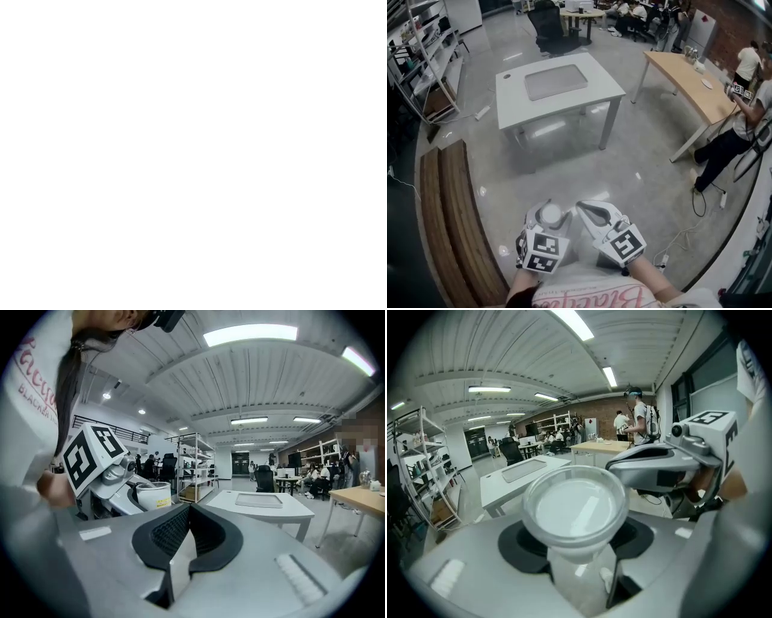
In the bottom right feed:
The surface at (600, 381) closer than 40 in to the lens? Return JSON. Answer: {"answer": false}
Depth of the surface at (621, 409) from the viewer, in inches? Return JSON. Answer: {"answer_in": 123.5}
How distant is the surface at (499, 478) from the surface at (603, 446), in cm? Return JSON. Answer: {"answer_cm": 129.1}
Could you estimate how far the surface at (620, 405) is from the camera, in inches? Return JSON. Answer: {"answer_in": 122.1}
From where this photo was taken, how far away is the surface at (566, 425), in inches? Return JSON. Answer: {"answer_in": 169.2}
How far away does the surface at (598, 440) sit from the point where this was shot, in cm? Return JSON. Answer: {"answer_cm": 168.6}
